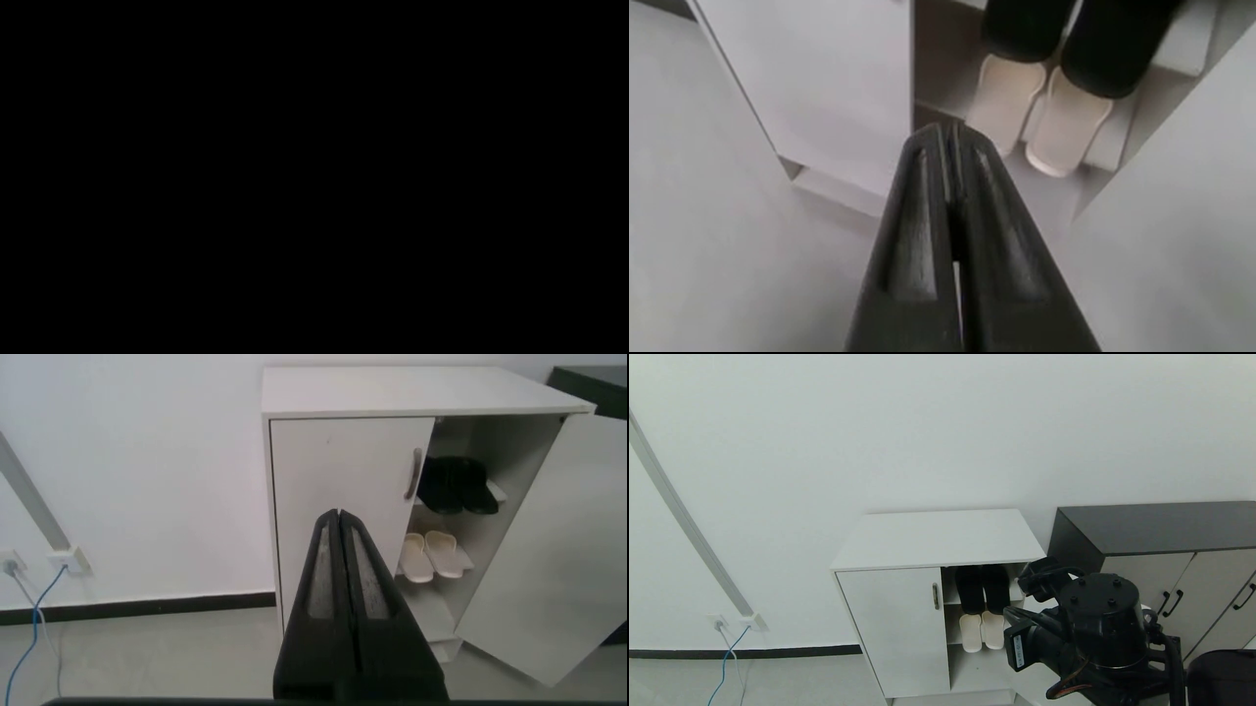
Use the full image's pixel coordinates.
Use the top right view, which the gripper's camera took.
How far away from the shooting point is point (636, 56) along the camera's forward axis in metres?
1.246

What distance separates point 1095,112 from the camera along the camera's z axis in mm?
774

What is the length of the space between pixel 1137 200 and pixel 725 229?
860 millimetres

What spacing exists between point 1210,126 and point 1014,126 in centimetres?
31.8

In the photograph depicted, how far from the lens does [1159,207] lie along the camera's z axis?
60.0 cm

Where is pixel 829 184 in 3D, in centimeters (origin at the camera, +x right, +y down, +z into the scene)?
(-24.6, 1.9, 114.2)

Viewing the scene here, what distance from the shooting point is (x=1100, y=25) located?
54.3 centimetres

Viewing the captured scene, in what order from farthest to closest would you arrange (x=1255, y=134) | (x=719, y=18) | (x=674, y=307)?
(x=674, y=307)
(x=719, y=18)
(x=1255, y=134)

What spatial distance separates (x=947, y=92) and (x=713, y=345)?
723 mm

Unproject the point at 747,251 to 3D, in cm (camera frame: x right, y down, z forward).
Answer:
(-42.0, 16.3, 111.0)

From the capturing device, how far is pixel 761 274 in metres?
1.098

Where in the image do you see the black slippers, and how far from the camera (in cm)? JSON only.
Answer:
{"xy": [1126, 11], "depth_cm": 54.8}

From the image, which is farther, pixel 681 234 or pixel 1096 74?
pixel 681 234

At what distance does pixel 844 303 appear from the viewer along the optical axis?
3.560 feet

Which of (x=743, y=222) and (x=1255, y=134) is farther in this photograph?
(x=743, y=222)

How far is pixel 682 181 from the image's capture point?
115.3 cm

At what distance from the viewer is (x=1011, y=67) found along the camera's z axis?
78.4 cm

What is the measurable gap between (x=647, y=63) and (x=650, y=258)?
1.590 ft
